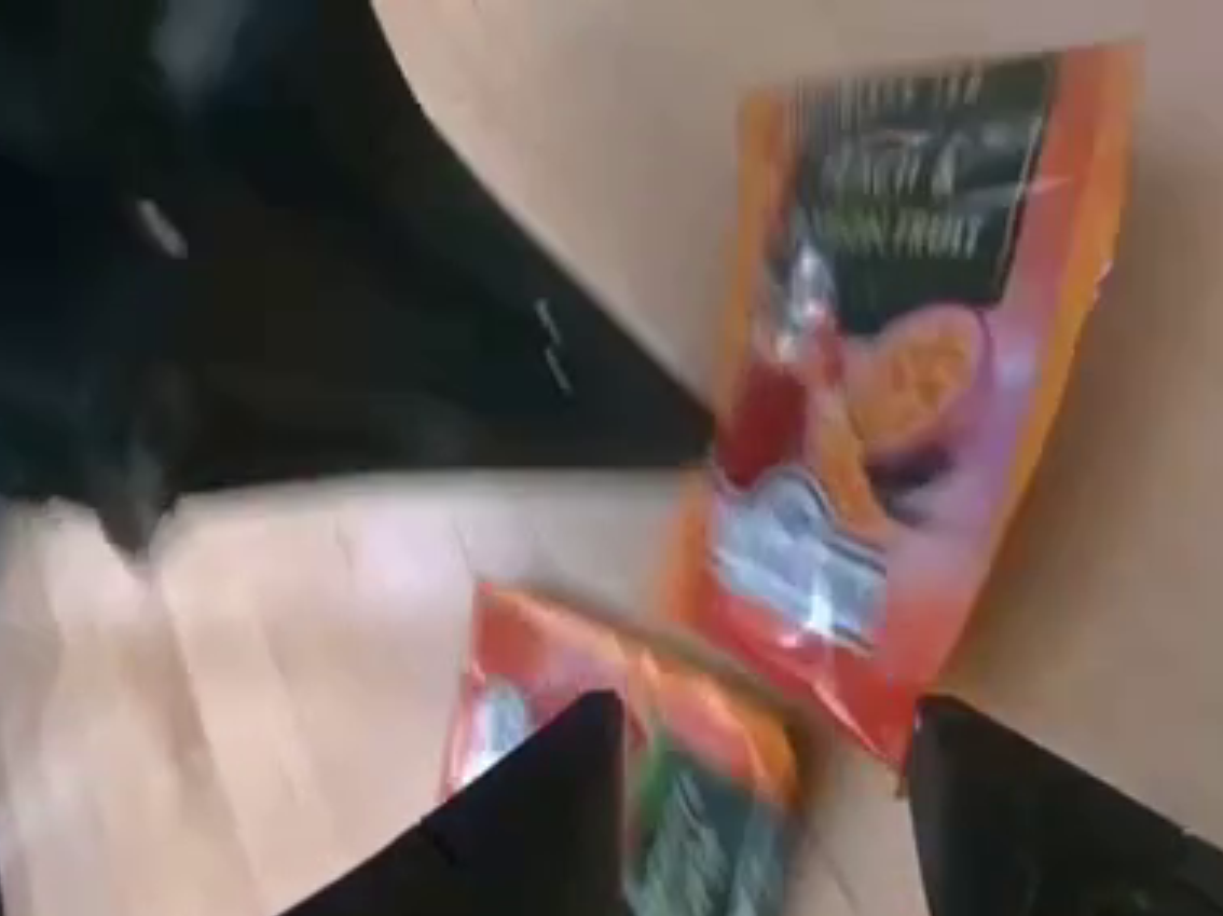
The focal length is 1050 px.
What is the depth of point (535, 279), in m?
0.14
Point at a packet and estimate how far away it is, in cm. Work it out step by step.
Position in the image: (933, 179)
Endpoints: (842, 724), (946, 69)
Span in the image = sqrt((946 - 842)^2 + (724 - 69)^2) = 663 px
Real span: about 7.7 cm
Distance = focal length * real span / span in the image = 1050 * 7.7 / 663 = 12.2 cm
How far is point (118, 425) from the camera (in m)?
0.10
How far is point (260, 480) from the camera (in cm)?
13.6
